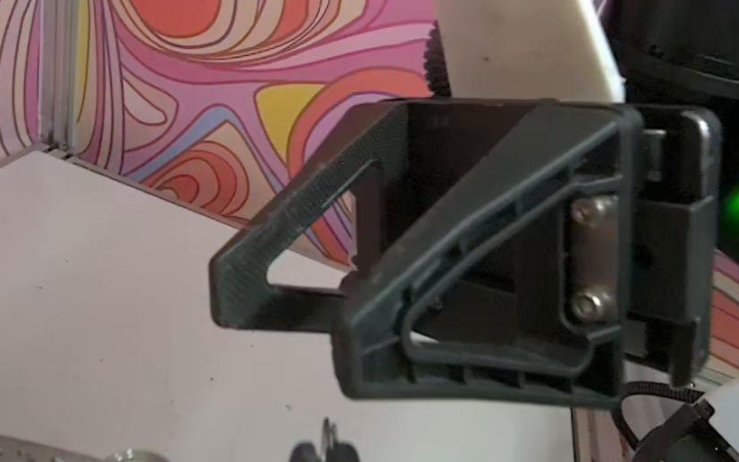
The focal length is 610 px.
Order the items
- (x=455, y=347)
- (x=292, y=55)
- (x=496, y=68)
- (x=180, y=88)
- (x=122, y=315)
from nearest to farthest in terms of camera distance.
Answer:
(x=455, y=347), (x=496, y=68), (x=122, y=315), (x=292, y=55), (x=180, y=88)

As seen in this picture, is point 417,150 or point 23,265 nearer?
point 417,150

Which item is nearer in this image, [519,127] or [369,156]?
[519,127]

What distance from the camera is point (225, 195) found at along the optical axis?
2.707ft

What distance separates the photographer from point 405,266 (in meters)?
0.117

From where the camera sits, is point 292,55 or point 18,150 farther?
point 18,150

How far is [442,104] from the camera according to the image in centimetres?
17.2

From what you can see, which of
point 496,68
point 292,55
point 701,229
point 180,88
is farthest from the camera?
point 180,88

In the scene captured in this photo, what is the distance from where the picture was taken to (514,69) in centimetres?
17.6

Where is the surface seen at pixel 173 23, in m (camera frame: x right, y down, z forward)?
(-0.252, -0.251, 0.732)

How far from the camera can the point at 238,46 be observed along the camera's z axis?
0.723 meters

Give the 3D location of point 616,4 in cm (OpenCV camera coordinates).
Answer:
(8.6, -7.5, 21.2)

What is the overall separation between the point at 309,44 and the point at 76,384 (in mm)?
416

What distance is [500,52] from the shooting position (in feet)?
0.572

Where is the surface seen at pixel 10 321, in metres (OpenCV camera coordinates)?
(-0.328, 0.074, 0.542)

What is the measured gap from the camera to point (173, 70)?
2.504 ft

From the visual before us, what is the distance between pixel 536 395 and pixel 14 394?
48.1 cm

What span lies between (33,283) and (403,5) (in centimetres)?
47.0

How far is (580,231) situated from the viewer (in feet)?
0.483

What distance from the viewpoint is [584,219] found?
144 millimetres

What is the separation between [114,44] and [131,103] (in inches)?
3.07

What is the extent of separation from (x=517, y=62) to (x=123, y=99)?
0.748 m

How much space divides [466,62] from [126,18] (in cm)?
69.9
